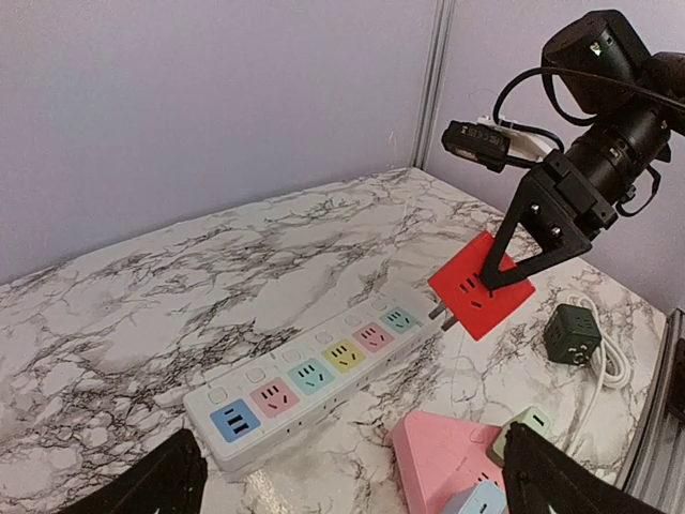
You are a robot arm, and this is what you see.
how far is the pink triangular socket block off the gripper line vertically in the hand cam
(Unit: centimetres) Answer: down by 16.0 centimetres
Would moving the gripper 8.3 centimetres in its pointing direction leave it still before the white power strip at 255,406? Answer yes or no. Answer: yes
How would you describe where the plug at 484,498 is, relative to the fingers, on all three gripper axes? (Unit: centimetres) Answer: right by 9.0 centimetres / down by 14.0 centimetres / forward by 5.3 centimetres
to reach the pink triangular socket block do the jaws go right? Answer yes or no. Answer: yes
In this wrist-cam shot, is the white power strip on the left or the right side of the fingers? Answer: left
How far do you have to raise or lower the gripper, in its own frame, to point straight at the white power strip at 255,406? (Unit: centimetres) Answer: down by 14.9 centimetres
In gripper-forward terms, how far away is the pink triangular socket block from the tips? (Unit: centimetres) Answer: 11.4 centimetres
